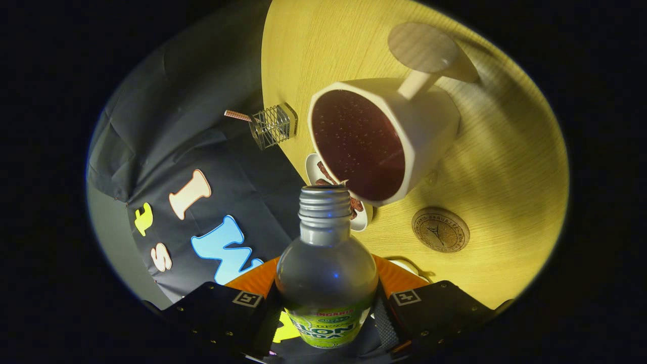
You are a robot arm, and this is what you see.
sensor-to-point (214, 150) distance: 65.7 cm
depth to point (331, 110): 10.1 cm
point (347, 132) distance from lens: 12.4 cm
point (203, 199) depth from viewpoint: 57.9 cm
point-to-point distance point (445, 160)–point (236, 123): 90.6 cm
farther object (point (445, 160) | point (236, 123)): point (236, 123)
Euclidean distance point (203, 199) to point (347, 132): 73.2 cm
